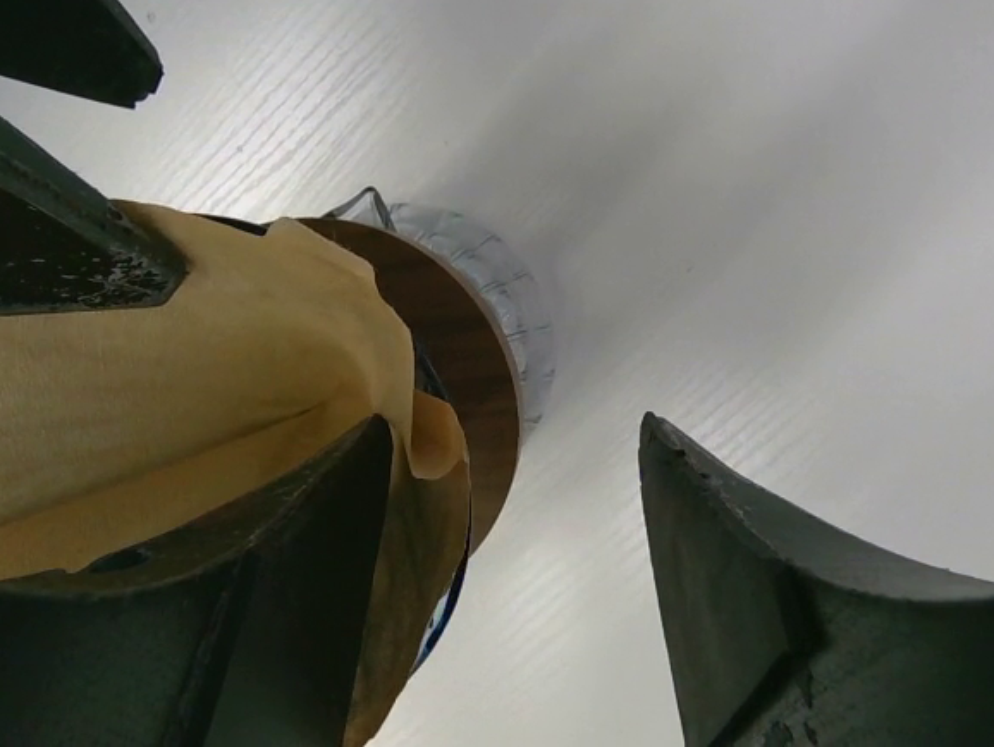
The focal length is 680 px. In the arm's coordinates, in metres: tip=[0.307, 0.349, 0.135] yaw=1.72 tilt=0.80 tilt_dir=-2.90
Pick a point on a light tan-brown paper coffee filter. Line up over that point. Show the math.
Light tan-brown paper coffee filter: pixel (129, 420)
Going straight down, the gripper lands at: (521, 419)
Offset right in the picture ≈ -0.071 m
Offset up in the picture ≈ 0.006 m
Picture right, in the arm's axes = (cos(yaw), sin(yaw)) = (cos(1.72), sin(1.72)) = (-0.149, 0.989)
Picture up, in the arm's axes = (-sin(yaw), cos(yaw)) = (-0.989, -0.149)
Move = offset right * picture right + offset up * picture up = -0.071 * (-0.149, 0.989) + 0.006 * (-0.989, -0.149) = (0.005, -0.071) m
Goal = tip + move = (0.307, 0.349) + (0.005, -0.071) = (0.312, 0.278) m
Length of the move = sqrt(0.005^2 + (-0.071)^2) = 0.071 m
Lined up already (within 0.02 m)? 0.071 >= 0.02, so no
